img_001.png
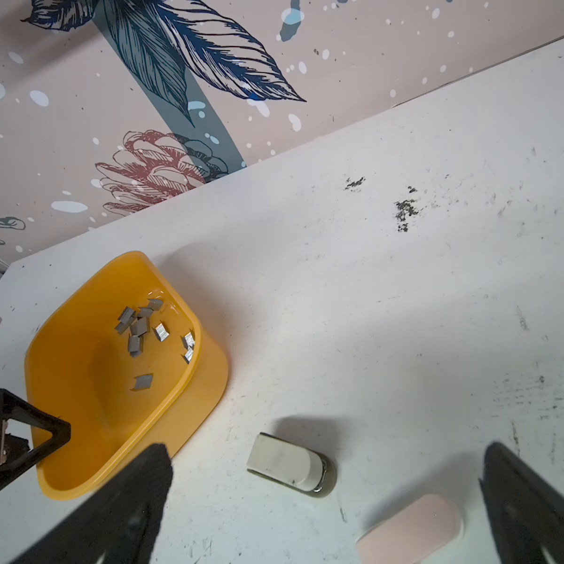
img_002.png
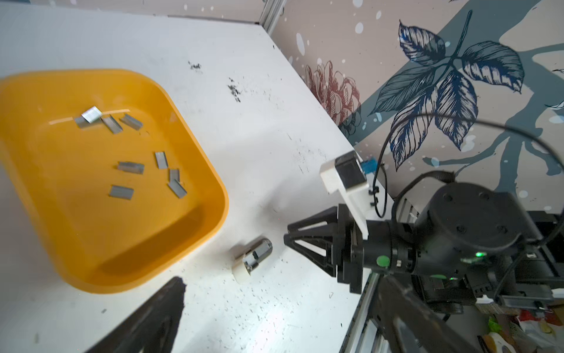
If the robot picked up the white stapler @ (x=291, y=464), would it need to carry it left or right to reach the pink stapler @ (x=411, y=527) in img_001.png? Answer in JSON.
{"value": "right"}

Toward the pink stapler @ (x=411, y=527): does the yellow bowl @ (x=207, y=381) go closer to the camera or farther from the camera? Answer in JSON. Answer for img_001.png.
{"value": "closer"}

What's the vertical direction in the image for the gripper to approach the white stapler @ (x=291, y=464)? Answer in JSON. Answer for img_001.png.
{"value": "down"}

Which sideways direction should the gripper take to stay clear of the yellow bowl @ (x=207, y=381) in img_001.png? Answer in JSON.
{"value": "right"}

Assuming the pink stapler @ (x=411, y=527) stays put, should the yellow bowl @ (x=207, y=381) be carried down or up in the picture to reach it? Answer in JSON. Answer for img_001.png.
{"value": "down"}

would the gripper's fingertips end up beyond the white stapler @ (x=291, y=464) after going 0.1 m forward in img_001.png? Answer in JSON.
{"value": true}

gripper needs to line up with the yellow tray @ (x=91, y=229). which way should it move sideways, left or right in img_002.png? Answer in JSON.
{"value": "left"}

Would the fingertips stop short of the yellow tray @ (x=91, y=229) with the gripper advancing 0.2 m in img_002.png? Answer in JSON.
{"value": false}

